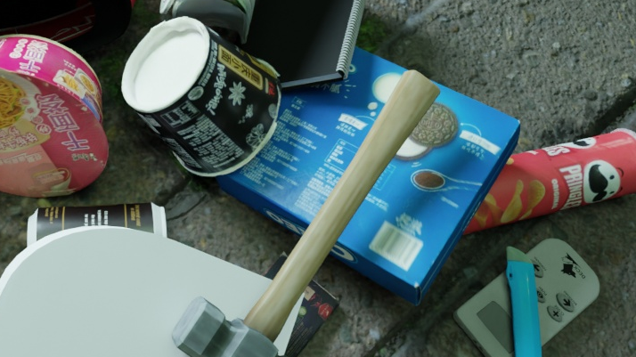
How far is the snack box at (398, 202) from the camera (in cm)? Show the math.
Edge pixels: (281, 97), (475, 214)
Actual size ≈ 22.6 cm
Size in the image = √((475 - 281)² + (214 - 97)²) = 227 px
Focal length ≈ 820 px
Depth = focal length · actual size / size in the image = 820 · 22.6 / 227 = 81.6 cm
